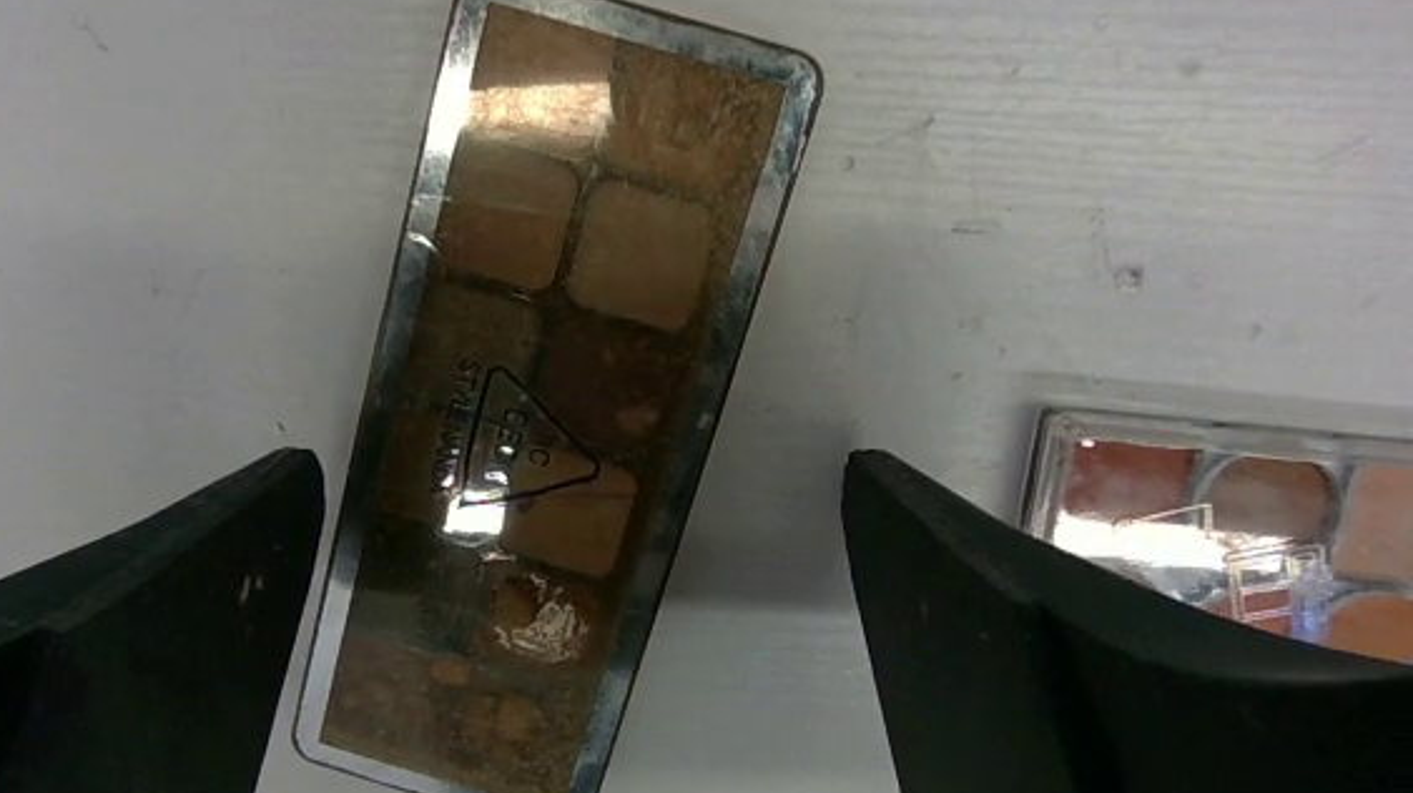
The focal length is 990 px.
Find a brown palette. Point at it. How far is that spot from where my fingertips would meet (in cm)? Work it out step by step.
Where the fingertips would meet: at (577, 470), depth ≈ 14.9 cm
Brown palette: at (573, 292), depth ≈ 14.2 cm
Forward = object depth - fingertip depth = 14.2 - 14.9 = -0.7 cm
Right of the fingertips ≈ 0.0 cm
Down from the fingertips ≈ -2.6 cm
Straight-line distance = √(forward² + right² + down²) = √((-0.7)² + 0.0² + (-2.6)²) = 2.7 cm
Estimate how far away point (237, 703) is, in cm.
11.8
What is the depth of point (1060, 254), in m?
0.14
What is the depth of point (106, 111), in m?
0.15
